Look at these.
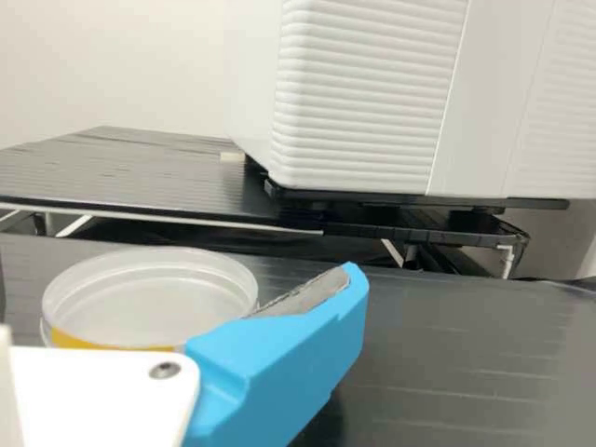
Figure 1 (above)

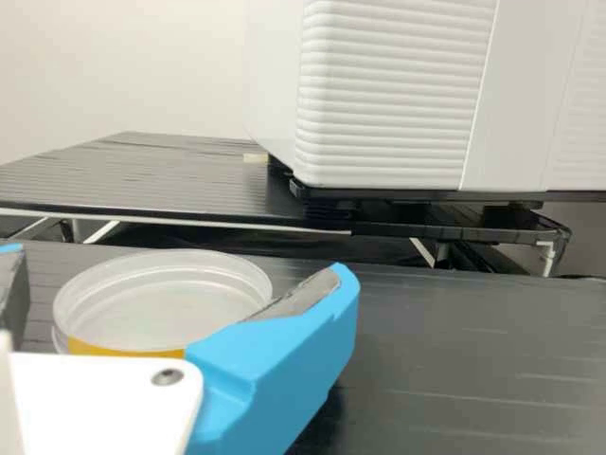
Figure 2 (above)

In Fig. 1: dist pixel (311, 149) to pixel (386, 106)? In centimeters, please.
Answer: 6.1 centimeters.
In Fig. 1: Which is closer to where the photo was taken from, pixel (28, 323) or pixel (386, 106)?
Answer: Pixel (28, 323).
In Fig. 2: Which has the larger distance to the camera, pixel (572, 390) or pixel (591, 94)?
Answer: Pixel (591, 94).
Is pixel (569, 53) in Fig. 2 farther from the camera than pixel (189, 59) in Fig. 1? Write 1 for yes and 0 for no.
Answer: 0
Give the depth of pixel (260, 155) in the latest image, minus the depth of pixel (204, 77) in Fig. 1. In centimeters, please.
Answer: -23.3 centimeters.
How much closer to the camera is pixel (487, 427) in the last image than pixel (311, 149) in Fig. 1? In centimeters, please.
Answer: 15.8 centimeters.
